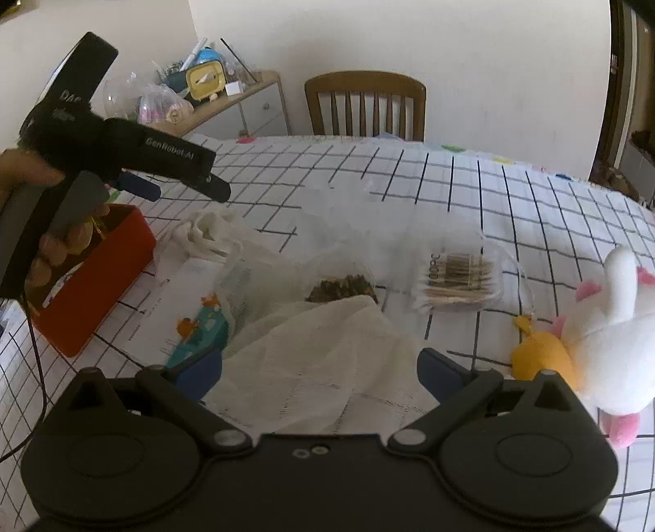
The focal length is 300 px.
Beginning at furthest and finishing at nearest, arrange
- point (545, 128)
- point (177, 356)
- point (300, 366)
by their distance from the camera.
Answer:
1. point (545, 128)
2. point (177, 356)
3. point (300, 366)

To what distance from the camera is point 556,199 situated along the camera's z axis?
0.306 metres

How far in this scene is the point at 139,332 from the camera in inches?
8.74

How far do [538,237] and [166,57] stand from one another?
50.27 inches

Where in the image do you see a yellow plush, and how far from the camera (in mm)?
(540, 356), 150 mm

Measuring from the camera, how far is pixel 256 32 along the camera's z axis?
87.0cm

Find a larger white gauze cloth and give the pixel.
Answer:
(324,360)

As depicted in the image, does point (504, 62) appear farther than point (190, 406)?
Yes

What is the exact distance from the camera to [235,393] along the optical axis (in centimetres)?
18.8

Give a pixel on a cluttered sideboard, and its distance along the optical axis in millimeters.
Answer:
(229, 102), 784 millimeters

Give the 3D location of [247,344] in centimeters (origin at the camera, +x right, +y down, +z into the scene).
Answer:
(-5.1, 4.5, 20.2)

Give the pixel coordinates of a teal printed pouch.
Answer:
[197,336]

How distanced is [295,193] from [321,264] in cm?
16.2

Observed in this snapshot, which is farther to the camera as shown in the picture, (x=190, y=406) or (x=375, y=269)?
(x=375, y=269)

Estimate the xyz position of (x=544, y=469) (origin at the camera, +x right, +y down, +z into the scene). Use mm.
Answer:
(43, 36, 38)

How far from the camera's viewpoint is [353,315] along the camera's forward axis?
199 millimetres

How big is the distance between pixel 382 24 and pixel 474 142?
548 millimetres

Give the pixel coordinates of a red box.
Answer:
[102,282]

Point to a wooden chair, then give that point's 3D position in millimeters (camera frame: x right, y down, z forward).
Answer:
(364, 107), at (153, -616, 958)

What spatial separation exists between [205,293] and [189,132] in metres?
0.622

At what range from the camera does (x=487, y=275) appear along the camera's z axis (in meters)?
0.210

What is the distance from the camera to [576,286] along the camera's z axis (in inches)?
8.46

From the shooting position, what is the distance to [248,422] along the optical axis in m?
0.182
